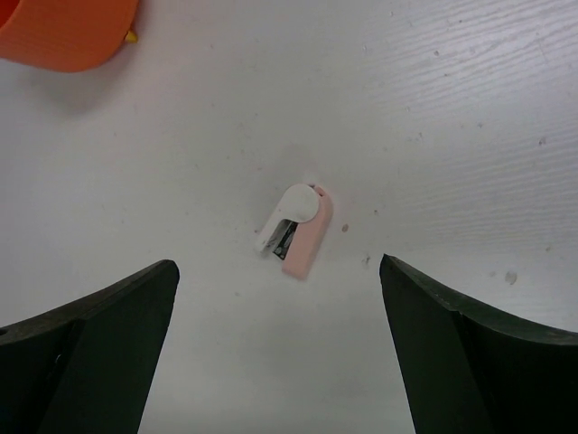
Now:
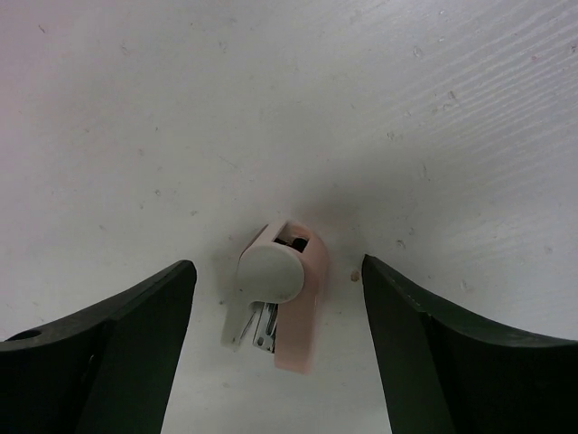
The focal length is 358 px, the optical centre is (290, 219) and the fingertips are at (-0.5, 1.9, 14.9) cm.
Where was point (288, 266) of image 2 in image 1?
[311, 200]
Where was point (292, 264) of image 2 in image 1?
[313, 199]
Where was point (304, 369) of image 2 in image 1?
[303, 278]
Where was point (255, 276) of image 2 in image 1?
[290, 202]
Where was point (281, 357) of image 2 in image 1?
[288, 263]
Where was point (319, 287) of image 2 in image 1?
[324, 224]
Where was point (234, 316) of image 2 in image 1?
[268, 228]
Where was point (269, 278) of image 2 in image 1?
[298, 205]
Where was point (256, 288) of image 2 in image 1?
[289, 210]
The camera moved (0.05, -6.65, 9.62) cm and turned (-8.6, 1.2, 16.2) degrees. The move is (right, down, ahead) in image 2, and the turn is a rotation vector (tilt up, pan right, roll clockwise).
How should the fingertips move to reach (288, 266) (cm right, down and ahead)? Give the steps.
Same point in image 1: (311, 200)
Lens distortion: small
With the camera's turn undone = (311, 200) rotated by (8.6, -1.2, -16.2) degrees = (290, 142)
Parallax in y = 142 − 266 = -124 px
Pixels from centre = 142 − 219 = -77 px
Depth = (focal length × move down − pixels from centre × move ahead) ÷ parallax = (358 × (-6.65) − (-77) × 9.62) ÷ (-124) = (-2380.7 − (-740.74)) ÷ (-124) = -1639.96 ÷ (-124) = 13.2 cm
Right of the camera = (x − centre x) × depth ÷ focal length = (288 − 290) × 13.2 ÷ 358 = -0.1 cm
Down from the camera = (y − centre y) × depth ÷ focal length = (266 − 219) × 13.2 ÷ 358 = 1.7 cm
Offset = (right, down, depth) − fingertips = (-0.1, 1.7, 13.2) − (-0.5, 1.9, 14.9) = (0.4, -0.2, -1.7) cm
Between the fingers? maybe
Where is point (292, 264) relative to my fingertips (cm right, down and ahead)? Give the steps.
Same point in image 1: (313, 199)
Lens distortion: small
With the camera's turn undone = (313, 199) rotated by (8.6, -1.2, -16.2) degrees = (292, 140)
Parallax in y = 140 − 264 = -124 px
Pixels from centre = 140 − 219 = -79 px
Depth = (focal length × move down − pixels from centre × move ahead) ÷ parallax = (358 × (-6.65) − (-79) × 9.62) ÷ (-124) = (-2380.7 − (-759.98)) ÷ (-124) = -1620.72 ÷ (-124) = 13.1 cm
Right of the camera = (x − centre x) × depth ÷ focal length = (292 − 290) × 13.1 ÷ 358 = 0.1 cm
Down from the camera = (y − centre y) × depth ÷ focal length = (264 − 219) × 13.1 ÷ 358 = 1.6 cm
Offset = (right, down, depth) − fingertips = (0.1, 1.6, 13.1) − (-0.5, 1.9, 14.9) = (0.6, -0.3, -1.8) cm
Between the fingers? maybe
